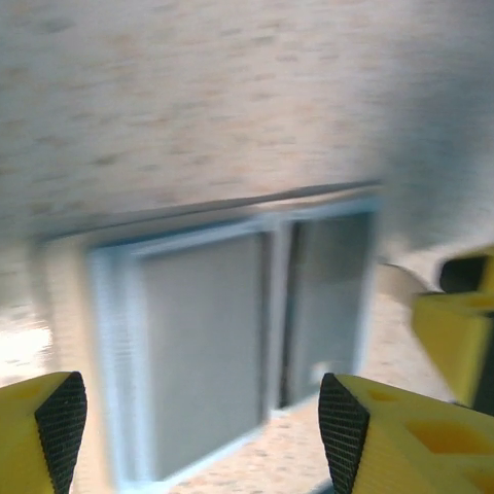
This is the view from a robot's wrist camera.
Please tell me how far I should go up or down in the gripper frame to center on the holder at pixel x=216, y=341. down: 3.2 cm
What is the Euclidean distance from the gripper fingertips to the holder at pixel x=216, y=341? roughly 6.5 cm
